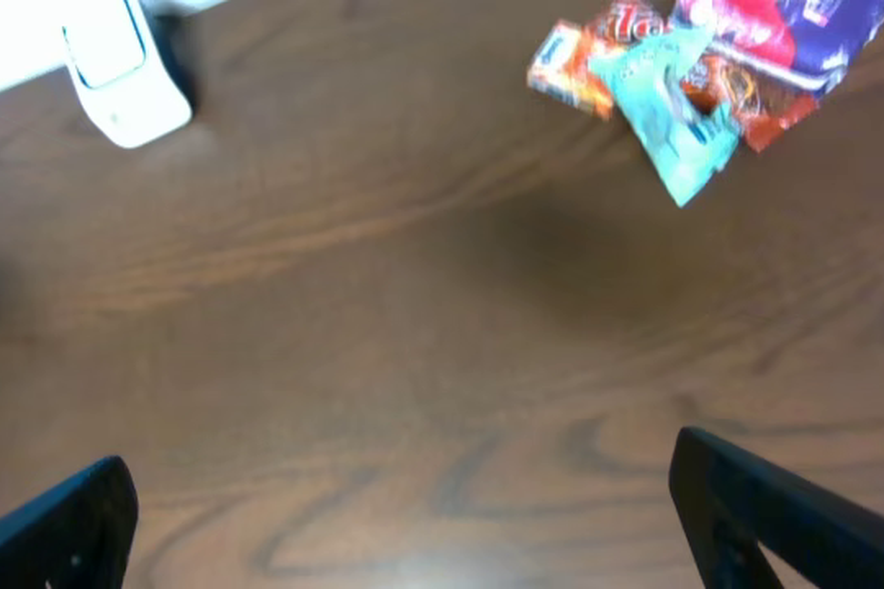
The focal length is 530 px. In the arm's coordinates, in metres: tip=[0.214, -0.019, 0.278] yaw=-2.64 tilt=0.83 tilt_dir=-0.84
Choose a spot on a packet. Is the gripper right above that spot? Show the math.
Packet: at (691, 139)
Where the gripper would land: (490, 499)
Gap right in the image ≈ 0.156 m
Gap up in the image ≈ 0.235 m
Image right, in the arm's axes = (cos(yaw), sin(yaw)) = (cos(-2.64), sin(-2.64)) = (-0.877, -0.481)
Image up, in the arm's axes = (-sin(yaw), cos(yaw)) = (0.481, -0.877)
Move = gap right * image right + gap up * image up = 0.156 * (-0.877, -0.481) + 0.235 * (0.481, -0.877) = (-0.024, -0.281) m
Goal = tip + move = (0.214, -0.019) + (-0.024, -0.281) = (0.190, -0.300) m
Length of the move = sqrt((-0.024)^2 + (-0.281)^2) = 0.282 m
Lined up (within 0.02 m)? 0.282 >= 0.02, so no
